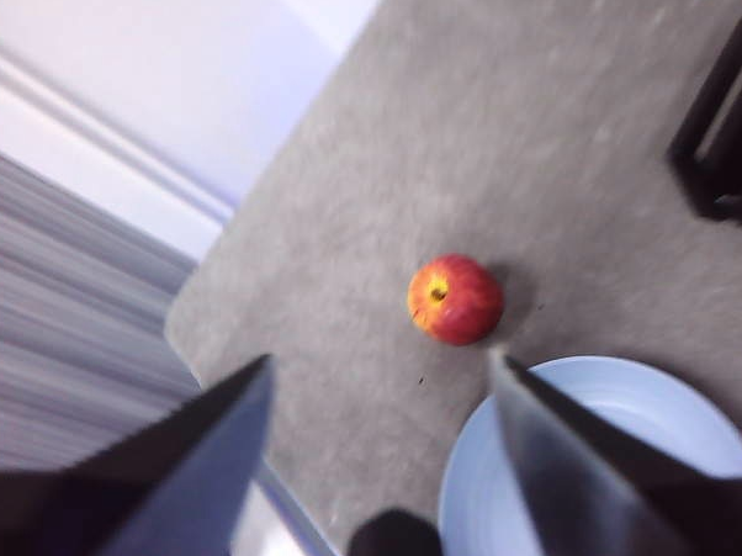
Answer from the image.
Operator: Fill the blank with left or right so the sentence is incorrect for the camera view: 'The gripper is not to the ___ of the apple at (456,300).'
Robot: left
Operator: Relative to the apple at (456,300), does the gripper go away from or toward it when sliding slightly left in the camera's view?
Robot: away from
